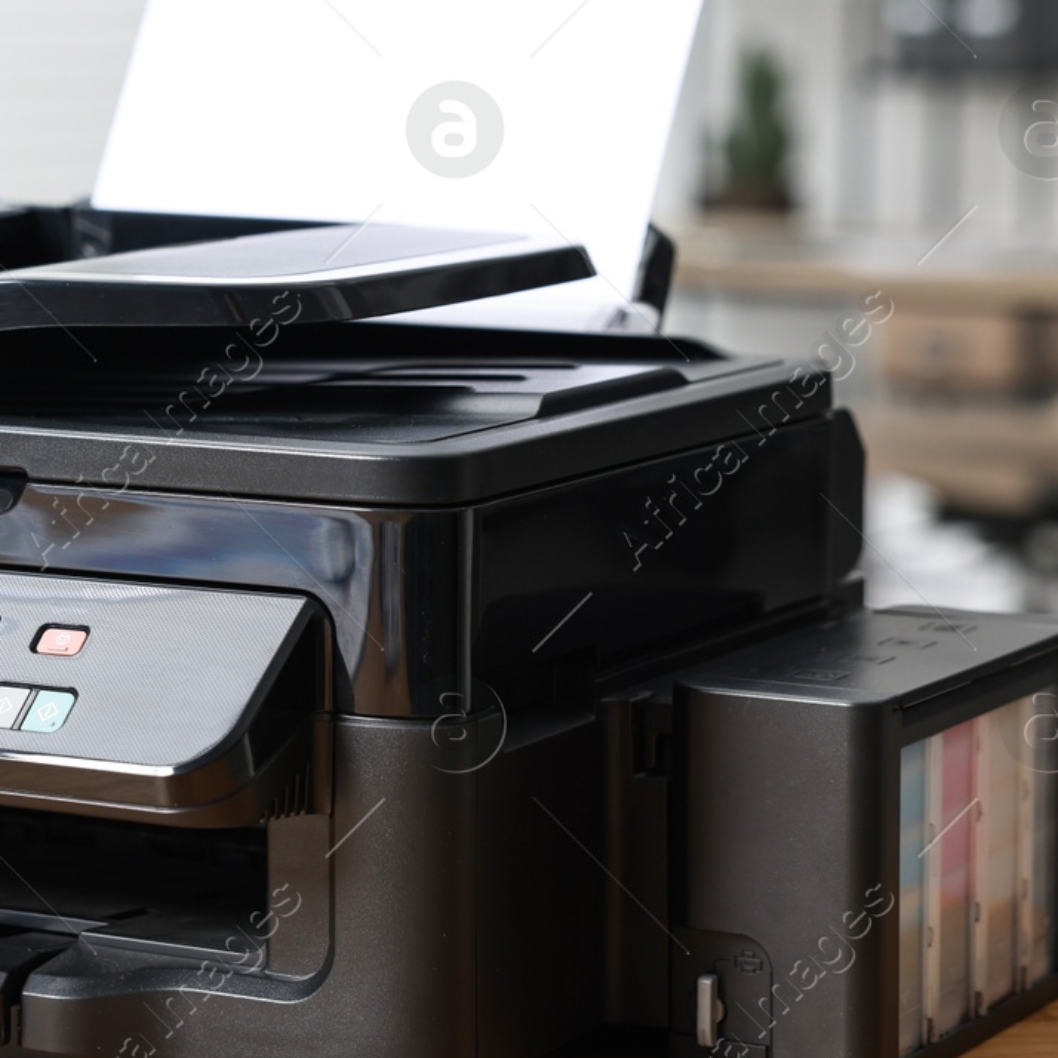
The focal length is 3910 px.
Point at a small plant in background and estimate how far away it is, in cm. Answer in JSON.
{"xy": [753, 140], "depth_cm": 364.5}
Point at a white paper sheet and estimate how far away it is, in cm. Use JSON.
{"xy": [380, 55], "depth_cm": 133.4}
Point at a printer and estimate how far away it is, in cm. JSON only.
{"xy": [142, 657], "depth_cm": 109.4}
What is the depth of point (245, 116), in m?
1.368
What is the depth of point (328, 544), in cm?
108.5
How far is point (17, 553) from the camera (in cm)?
112.9
